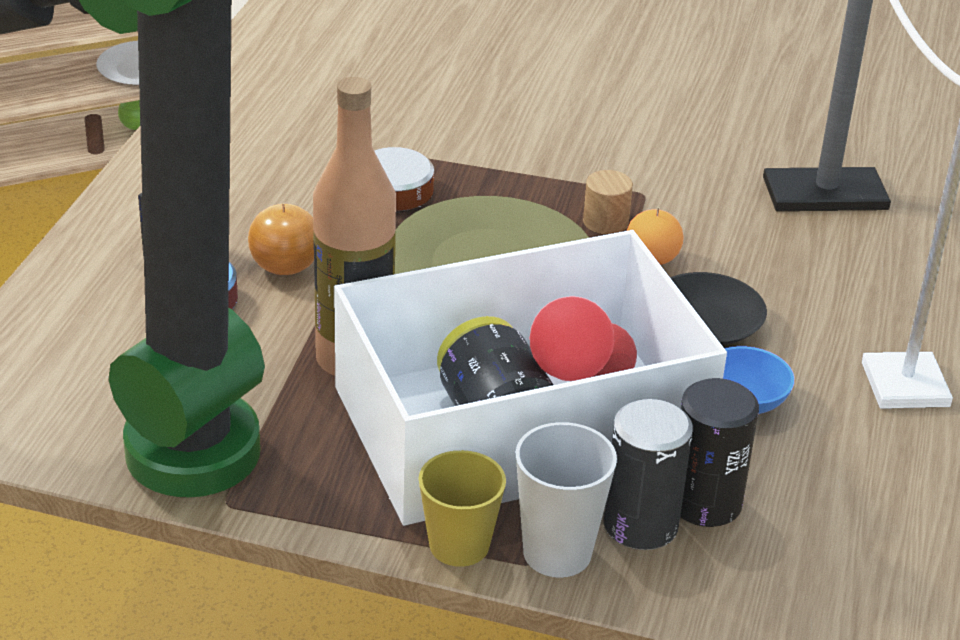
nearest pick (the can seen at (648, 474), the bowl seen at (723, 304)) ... The can.
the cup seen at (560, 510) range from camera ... 1.5m.
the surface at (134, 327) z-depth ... 1.8m.
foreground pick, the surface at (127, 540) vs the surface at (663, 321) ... The surface at (663, 321).
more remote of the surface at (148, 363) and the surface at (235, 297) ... The surface at (235, 297).
